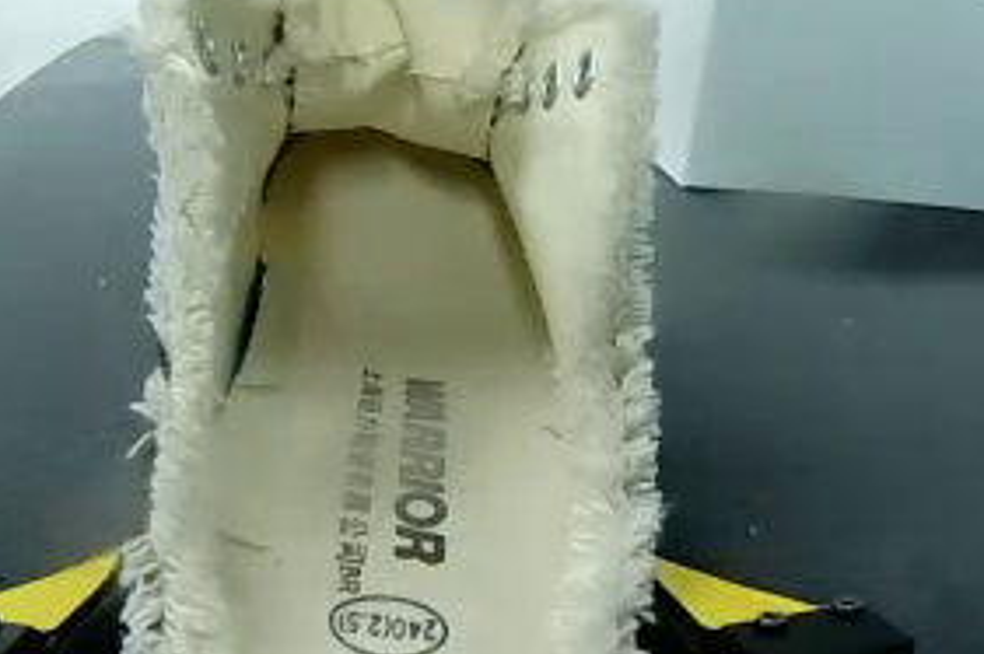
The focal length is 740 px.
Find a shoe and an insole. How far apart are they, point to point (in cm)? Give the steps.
Shoe: at (393, 564), depth ≈ 11.0 cm
Insole: at (393, 491), depth ≈ 12.3 cm
Gap across the image ≈ 0.9 cm
Depth gap = 12.3 − 11.0 = 1.3 cm
Total distance = √(gap across the image² + depth gap²) = √(0.9² + 1.3²) = 1.6 cm
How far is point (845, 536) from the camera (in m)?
0.14
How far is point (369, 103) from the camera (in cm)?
18.1
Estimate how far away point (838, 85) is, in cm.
30.2
